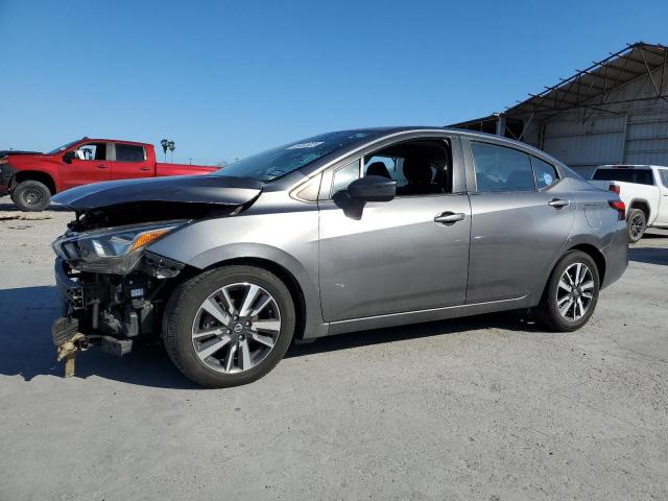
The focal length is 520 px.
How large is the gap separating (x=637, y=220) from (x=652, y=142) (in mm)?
15013

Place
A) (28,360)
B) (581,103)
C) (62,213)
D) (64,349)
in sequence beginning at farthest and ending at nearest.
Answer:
(581,103) > (62,213) > (28,360) > (64,349)

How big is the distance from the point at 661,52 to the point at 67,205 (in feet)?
81.1

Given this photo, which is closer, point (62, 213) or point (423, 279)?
point (423, 279)

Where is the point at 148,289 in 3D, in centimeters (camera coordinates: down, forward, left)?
(23, 303, 109)

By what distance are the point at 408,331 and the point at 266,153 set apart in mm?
1925

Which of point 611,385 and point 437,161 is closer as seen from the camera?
point 611,385

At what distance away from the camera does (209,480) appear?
2270 mm

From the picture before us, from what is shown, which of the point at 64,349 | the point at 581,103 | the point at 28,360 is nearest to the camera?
the point at 64,349

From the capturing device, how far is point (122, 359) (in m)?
3.63

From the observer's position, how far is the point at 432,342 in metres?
4.15

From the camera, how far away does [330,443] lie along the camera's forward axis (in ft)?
8.54

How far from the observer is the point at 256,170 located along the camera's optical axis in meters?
3.89

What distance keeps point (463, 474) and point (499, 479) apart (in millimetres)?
155

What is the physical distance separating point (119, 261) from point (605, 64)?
24.1 metres

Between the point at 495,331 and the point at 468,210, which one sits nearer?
the point at 468,210

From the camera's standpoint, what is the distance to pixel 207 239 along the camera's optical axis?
2.98 metres

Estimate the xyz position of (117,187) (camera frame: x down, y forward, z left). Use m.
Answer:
(-0.39, 3.19, 1.34)

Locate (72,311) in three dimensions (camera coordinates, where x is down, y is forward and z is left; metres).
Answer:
(0.36, 3.08, 1.56)

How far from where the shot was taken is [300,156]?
150 inches

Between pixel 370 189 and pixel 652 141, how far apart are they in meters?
25.5

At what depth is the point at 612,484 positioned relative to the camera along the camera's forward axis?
7.55ft

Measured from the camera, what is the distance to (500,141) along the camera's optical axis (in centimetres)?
425
